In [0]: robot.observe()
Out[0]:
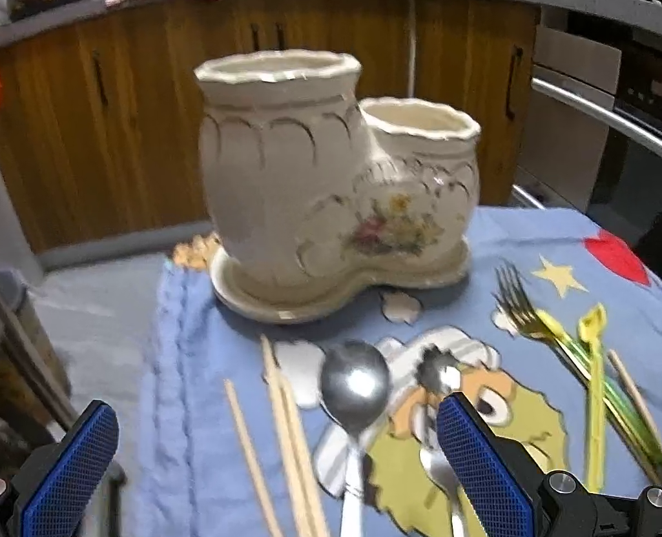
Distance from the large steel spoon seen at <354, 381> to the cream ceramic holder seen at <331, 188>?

10.0 centimeters

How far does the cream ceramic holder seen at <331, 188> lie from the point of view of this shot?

18.9 centimeters

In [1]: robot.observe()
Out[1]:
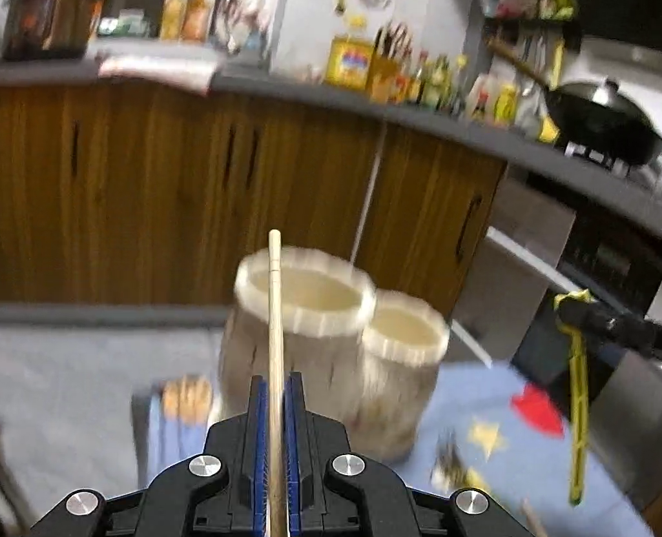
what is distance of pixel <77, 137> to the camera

80.2 centimeters

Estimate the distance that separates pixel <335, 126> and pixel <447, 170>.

35.9 centimeters

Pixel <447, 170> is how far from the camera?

88.0 centimeters

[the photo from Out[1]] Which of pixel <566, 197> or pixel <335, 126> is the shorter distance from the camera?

pixel <566, 197>

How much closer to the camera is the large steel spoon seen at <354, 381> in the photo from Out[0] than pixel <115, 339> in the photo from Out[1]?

86.1 centimeters

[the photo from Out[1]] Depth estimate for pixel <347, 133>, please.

109.0 centimeters

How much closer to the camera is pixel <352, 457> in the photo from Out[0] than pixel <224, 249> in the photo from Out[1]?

93.6 centimeters

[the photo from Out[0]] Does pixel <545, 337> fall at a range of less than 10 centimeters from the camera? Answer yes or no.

no

